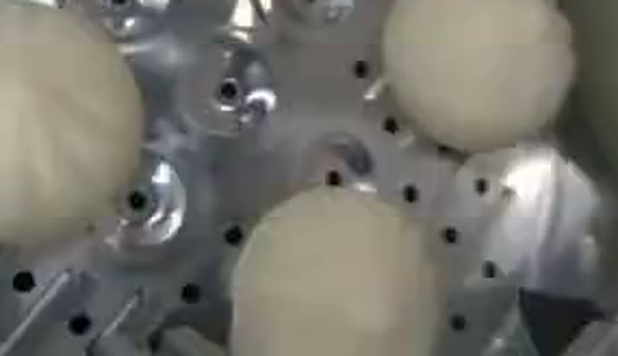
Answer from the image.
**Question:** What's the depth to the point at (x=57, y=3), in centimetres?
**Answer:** About 24.6 centimetres.

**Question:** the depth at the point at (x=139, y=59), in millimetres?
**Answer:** The depth is 251 millimetres.

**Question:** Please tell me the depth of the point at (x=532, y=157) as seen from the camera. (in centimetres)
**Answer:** Roughly 27.8 centimetres from the viewpoint.

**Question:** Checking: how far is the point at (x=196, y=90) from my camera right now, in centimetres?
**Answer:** Somewhere near 25.5 centimetres.

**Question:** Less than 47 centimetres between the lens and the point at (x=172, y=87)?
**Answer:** yes

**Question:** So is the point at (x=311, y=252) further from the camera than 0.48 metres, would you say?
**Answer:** no

